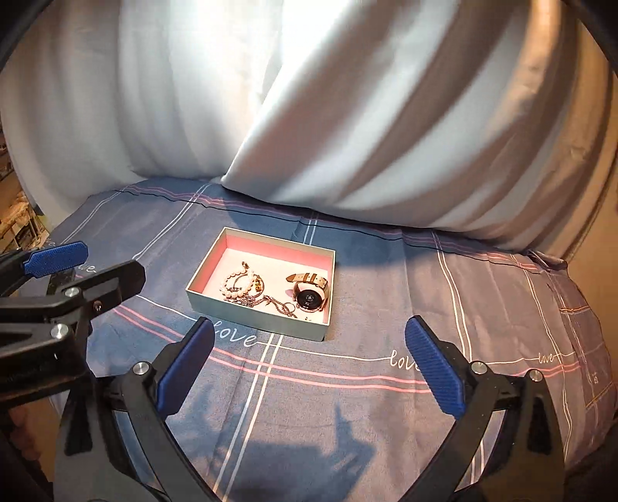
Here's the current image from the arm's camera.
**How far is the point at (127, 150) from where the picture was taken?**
49.2 cm

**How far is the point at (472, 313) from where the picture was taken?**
36.2 cm

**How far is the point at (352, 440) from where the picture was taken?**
20.3 cm

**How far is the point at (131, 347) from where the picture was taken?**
24.4 cm

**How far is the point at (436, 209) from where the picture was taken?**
45.0 cm

